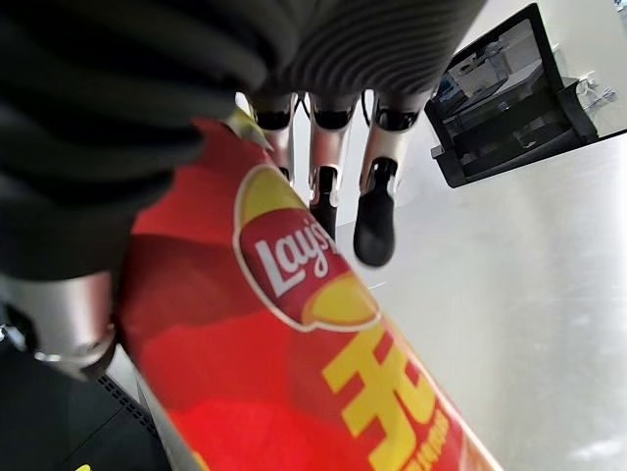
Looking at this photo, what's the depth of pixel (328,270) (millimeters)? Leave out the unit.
83
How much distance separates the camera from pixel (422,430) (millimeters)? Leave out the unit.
76
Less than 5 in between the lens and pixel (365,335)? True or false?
true
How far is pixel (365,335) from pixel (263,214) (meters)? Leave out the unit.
0.041
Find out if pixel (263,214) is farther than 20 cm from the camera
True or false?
false
